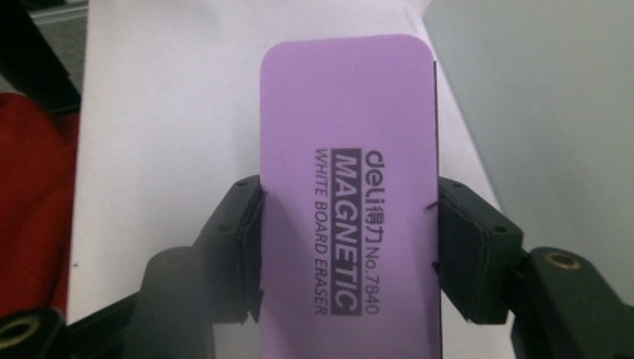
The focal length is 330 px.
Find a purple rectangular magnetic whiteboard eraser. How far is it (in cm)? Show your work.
Pixel: (350, 302)
Edges: (266, 197), (435, 197)
Size in the image = 435 - 266 = 169 px
True size ≈ 4.2 cm
Depth = focal length × true size / size in the image = 330 × 4.2 / 169 = 8.2 cm
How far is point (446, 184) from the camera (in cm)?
8.8
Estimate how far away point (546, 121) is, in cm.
13.7
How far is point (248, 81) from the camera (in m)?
0.186
